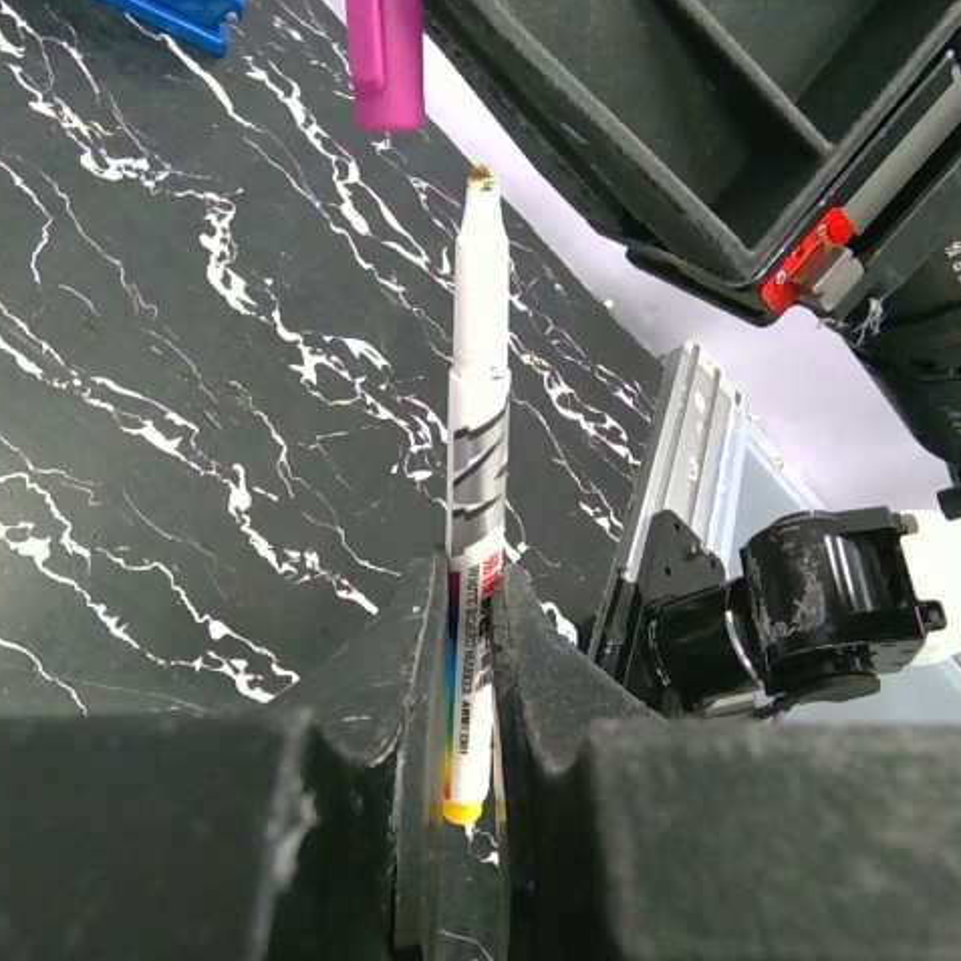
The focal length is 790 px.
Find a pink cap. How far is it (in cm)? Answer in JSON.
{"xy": [375, 33], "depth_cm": 11.4}
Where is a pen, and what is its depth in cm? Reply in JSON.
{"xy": [482, 256], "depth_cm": 11.8}
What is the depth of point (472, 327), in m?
0.121
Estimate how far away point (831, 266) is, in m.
0.130
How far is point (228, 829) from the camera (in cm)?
3.3
